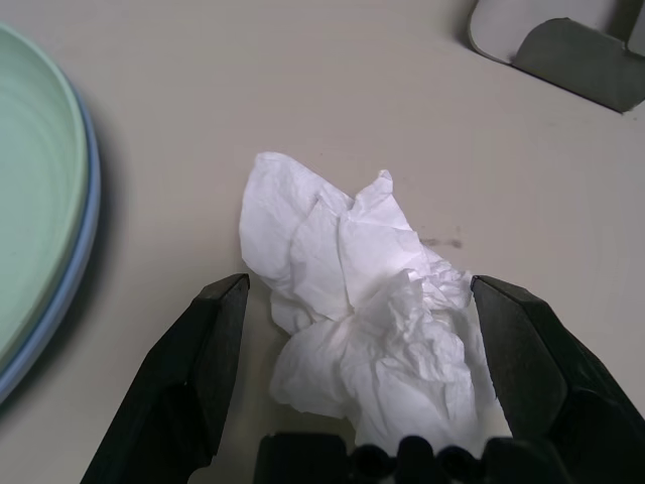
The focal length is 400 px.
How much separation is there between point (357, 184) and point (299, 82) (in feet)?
0.197

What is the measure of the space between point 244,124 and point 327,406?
122 mm

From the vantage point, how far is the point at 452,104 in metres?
0.180

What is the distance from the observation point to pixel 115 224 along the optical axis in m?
0.151

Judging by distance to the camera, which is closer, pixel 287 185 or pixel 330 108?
pixel 287 185

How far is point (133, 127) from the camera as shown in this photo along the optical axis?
171 mm

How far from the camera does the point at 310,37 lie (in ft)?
0.643

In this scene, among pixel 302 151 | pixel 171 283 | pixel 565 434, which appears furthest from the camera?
pixel 302 151

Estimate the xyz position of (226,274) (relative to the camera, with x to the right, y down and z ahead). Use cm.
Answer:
(-3.5, 1.2, 14.4)

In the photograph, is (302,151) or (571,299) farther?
(302,151)

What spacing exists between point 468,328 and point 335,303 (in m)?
0.041

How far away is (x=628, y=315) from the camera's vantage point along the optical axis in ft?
0.466

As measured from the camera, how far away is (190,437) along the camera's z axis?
7.9cm

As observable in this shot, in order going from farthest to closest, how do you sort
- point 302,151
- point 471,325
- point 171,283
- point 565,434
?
point 302,151, point 171,283, point 471,325, point 565,434

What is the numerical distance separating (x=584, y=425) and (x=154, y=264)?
5.27 inches

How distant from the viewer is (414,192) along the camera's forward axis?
16.1 cm

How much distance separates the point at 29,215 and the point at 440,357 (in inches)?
5.58

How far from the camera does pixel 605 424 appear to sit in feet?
0.220

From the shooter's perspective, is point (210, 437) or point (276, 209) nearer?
point (210, 437)

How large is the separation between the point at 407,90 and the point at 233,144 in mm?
83

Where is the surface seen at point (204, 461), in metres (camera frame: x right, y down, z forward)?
(-0.025, 0.046, 0.082)

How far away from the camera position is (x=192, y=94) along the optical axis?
179 mm

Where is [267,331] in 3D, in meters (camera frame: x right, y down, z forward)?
(-0.019, 0.031, 0.136)
